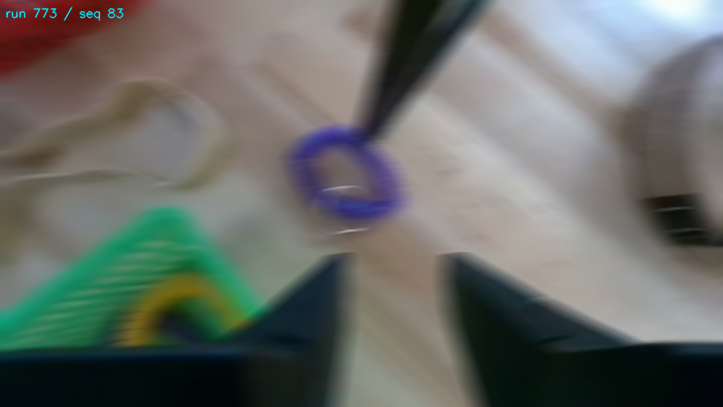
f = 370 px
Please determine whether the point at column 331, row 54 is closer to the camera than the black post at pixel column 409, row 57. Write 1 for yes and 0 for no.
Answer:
0
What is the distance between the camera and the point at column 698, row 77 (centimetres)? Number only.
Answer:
17.1
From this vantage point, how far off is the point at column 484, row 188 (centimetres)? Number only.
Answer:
18.9
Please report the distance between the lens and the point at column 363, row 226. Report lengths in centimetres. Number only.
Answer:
18.3
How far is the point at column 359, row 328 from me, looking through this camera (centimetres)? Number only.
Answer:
18.0
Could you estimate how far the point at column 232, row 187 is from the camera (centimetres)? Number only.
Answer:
18.0
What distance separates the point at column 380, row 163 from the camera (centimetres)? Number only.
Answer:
17.9
